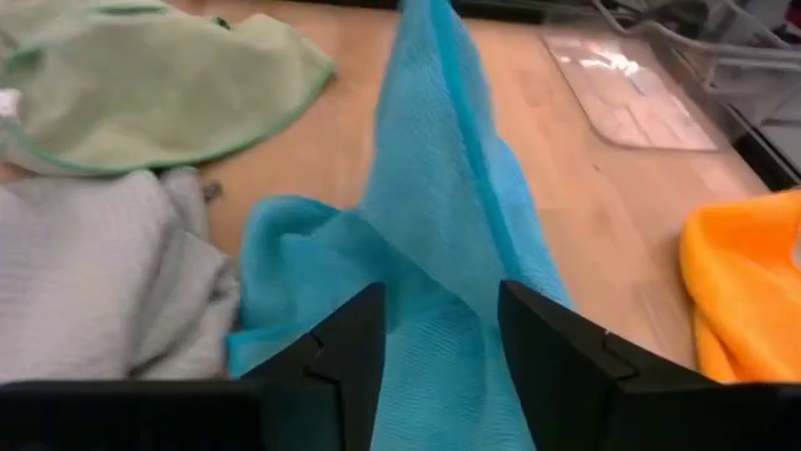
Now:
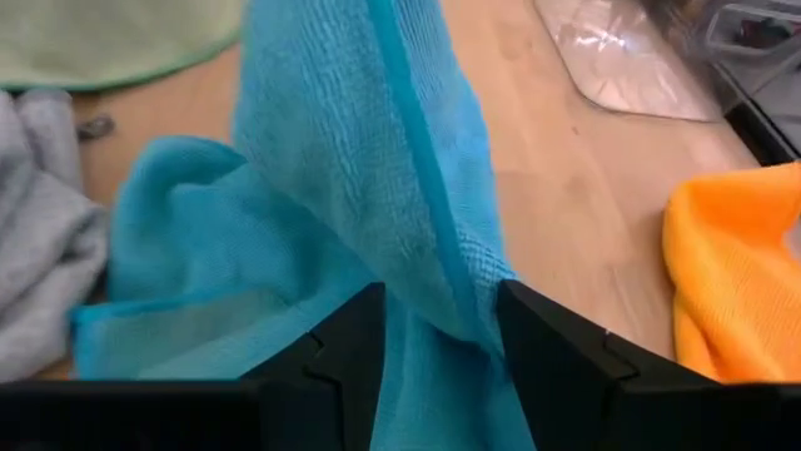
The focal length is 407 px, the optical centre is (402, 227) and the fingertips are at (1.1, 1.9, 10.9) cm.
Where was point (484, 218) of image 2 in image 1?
[534, 247]
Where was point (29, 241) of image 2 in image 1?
[190, 285]
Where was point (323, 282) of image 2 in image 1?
[405, 313]
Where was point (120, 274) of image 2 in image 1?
[253, 308]
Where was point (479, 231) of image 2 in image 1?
[533, 257]
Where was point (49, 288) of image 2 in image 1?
[208, 320]
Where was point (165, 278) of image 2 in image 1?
[284, 310]
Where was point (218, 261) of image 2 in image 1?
[321, 293]
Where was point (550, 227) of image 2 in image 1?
[581, 255]
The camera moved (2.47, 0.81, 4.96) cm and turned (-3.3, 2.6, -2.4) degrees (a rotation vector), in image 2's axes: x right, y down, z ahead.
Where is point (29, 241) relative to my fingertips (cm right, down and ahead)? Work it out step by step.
Match in image 1: (190, 285)
Lens distortion: small
Without the rotation = (190, 285) rotated by (3.3, -2.6, 2.4) degrees = (165, 253)
Shift in x = 165 - 29 = 136 px
Pixels from centre = 165 - 402 = -237 px
Depth = (focal length * move right - pixels from centre * move ahead) / shift = (407 * 2.47 - (-237) * 4.96) / 136 = (1005.29 - (-1175.52)) / 136 = 2180.81 / 136 = 16.0 cm
Right of the camera ~ -14.9 cm
Down from the camera ~ 0.5 cm
Offset = (right, down, depth) - fingertips = (-14.9, 0.5, 16.0) - (1.1, 1.9, 10.9) = (-16.0, -1.4, 5.1) cm
Between the fingers? no
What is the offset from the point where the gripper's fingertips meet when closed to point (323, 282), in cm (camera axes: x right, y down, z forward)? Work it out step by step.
Match in image 1: (405, 313)
Lens distortion: small
Without the rotation = (405, 313) rotated by (3.3, -2.6, 2.4) degrees = (384, 289)
Shift in x = 384 - 323 = 61 px
Pixels from centre = 384 - 402 = -18 px
Depth = (focal length * move right - pixels from centre * move ahead) / shift = (407 * 2.47 - (-18) * 4.96) / 61 = (1005.29 - (-89.28)) / 61 = 1094.57 / 61 = 17.9 cm
Right of the camera = (x - centre x) * depth / focal length = (323 - 402) * 17.9 / 407 = -3.5 cm
Down from the camera = (y - centre y) * depth / focal length = (282 - 227) * 17.9 / 407 = 2.4 cm
Offset = (right, down, depth) - fingertips = (-3.5, 2.4, 17.9) - (1.1, 1.9, 10.9) = (-4.6, 0.5, 7.0) cm
Between the fingers? no
